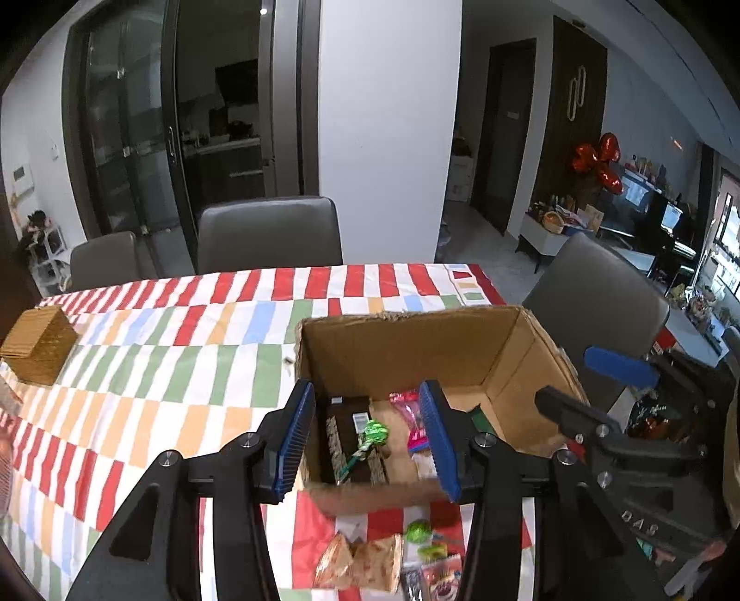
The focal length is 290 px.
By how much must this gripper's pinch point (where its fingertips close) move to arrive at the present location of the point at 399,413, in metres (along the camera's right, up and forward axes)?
(0.041, -0.088, 0.205)

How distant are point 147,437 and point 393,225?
1.323 m

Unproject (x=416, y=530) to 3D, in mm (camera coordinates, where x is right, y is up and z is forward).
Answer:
(49, -210, 214)

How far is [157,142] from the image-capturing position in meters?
0.975

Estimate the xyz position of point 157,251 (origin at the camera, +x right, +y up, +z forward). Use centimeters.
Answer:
(-132.0, 39.7, 141.5)

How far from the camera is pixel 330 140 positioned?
105.3 centimetres

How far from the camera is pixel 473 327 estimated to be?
278 millimetres

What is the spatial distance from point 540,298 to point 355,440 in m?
0.701

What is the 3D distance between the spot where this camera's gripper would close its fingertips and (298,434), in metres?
0.047

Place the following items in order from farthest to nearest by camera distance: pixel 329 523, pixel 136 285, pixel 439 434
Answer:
1. pixel 136 285
2. pixel 329 523
3. pixel 439 434

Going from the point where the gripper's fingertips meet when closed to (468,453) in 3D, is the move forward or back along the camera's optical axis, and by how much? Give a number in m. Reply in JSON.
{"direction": "back", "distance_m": 0.056}

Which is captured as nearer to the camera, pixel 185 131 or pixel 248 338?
pixel 248 338

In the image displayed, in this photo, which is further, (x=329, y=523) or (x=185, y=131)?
(x=185, y=131)

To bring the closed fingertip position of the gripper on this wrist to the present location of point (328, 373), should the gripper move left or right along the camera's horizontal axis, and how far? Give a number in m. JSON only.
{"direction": "left", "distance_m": 0.041}

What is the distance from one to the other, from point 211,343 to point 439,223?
4.108 ft

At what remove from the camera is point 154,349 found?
39.8 centimetres

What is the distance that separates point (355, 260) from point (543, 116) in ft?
6.661

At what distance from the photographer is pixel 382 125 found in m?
1.027

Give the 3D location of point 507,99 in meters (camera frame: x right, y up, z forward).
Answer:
(1.462, 2.229, 2.047)

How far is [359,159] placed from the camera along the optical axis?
112.5 centimetres

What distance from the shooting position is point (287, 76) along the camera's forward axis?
0.923m

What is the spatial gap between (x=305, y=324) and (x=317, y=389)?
10.3 cm

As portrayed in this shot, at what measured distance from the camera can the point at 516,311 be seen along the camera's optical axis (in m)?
0.273

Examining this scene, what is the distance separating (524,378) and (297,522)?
29.1 cm

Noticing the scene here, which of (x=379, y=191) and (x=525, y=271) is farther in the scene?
(x=525, y=271)

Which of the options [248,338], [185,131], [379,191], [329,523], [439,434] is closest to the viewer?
[439,434]

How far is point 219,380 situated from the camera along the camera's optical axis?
1.203 ft
